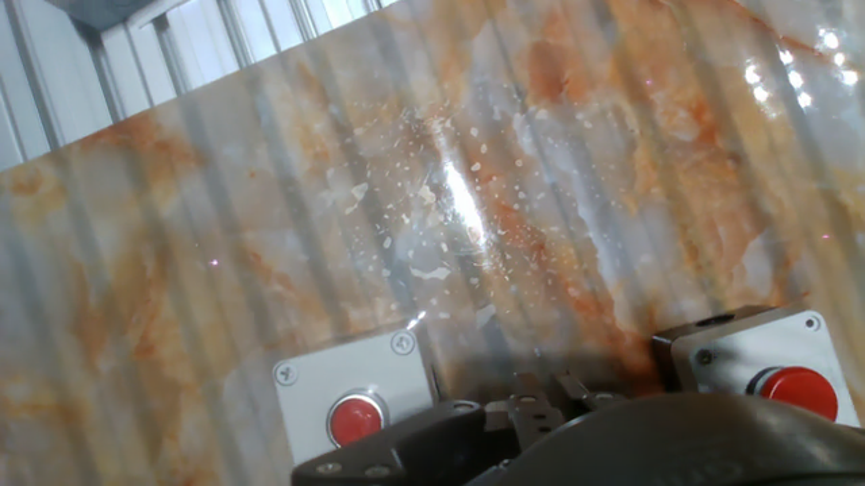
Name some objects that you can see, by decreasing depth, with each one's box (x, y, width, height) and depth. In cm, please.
1. white box with red button: [670, 309, 190, 118]; 31.2 cm
2. white box with red button: [273, 329, 161, 135]; 30.3 cm

